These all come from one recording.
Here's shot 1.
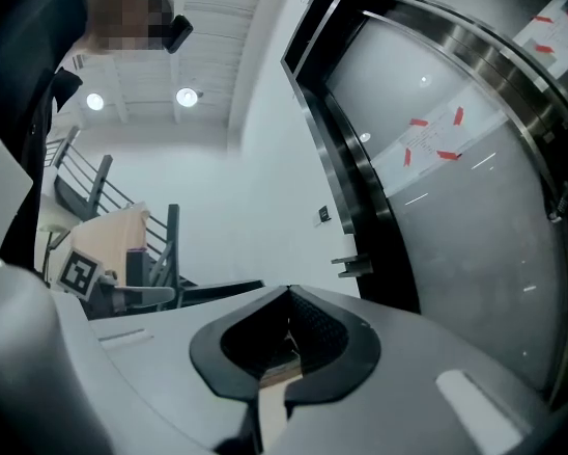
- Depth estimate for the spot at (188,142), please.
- It's 3.92 m away.
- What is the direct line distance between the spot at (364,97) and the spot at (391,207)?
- About 0.72 m, straight-line.
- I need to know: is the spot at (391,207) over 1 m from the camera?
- no
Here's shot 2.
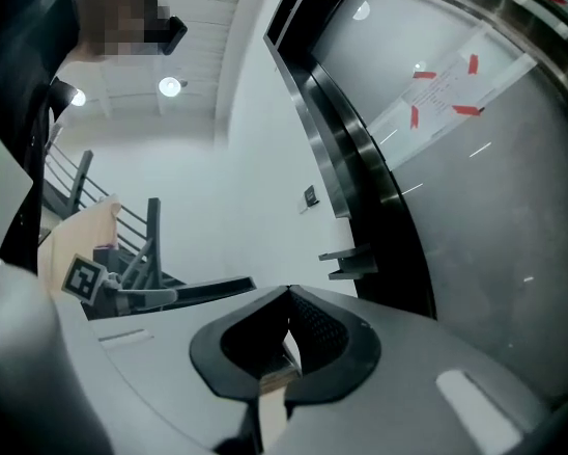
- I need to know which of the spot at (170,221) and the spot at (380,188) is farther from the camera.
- It's the spot at (170,221).
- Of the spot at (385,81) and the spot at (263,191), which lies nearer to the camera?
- The spot at (385,81) is the nearer one.
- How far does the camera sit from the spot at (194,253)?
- About 3.16 m from the camera.
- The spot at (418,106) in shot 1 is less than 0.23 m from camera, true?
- no
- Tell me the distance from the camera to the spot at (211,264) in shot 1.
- It's roughly 3.40 m from the lens.
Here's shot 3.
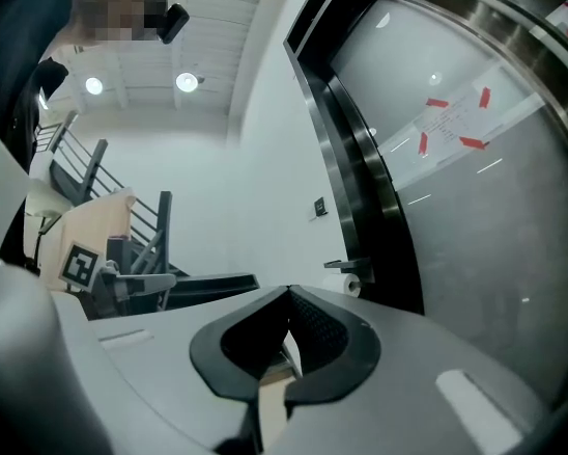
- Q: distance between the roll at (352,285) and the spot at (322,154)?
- About 0.59 m, straight-line.
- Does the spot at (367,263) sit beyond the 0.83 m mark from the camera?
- no
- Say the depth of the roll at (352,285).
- The camera is 0.52 m from the roll at (352,285).
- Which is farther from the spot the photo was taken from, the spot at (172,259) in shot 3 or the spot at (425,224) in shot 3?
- It's the spot at (172,259) in shot 3.
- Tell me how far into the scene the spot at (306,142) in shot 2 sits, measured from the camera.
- It's 0.74 m away.
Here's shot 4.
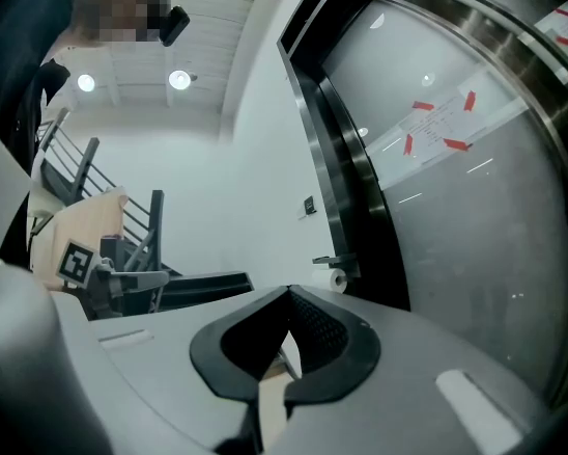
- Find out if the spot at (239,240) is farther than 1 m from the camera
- yes
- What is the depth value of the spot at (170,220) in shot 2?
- Maybe 3.10 m.
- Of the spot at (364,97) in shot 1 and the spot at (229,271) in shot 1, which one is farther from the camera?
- The spot at (229,271) in shot 1 is further away.
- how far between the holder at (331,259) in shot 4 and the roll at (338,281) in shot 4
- ~0.08 m
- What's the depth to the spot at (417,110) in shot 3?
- About 0.42 m from the camera.
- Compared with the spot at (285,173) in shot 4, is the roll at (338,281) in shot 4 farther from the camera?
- no
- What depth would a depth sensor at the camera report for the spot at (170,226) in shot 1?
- I'd say 2.09 m.
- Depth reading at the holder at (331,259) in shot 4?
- The depth is 0.56 m.
